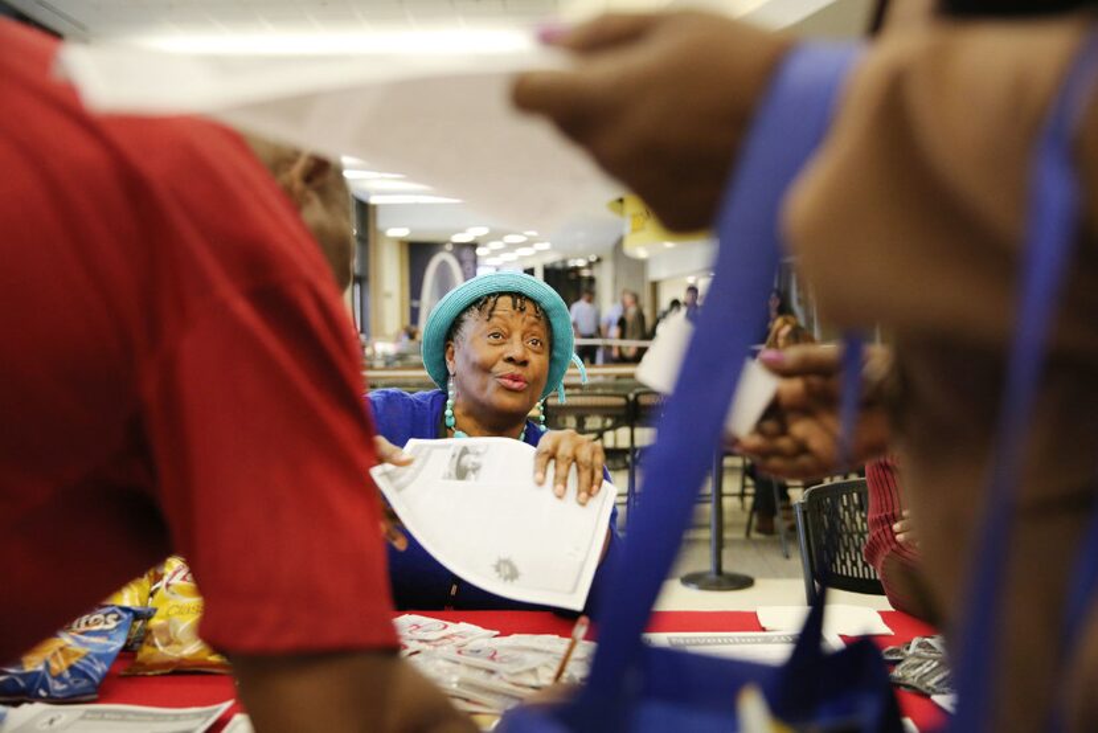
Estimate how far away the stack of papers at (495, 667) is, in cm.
120.3
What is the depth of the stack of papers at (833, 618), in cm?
148.0
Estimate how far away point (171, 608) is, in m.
1.252
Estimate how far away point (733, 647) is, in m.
1.334
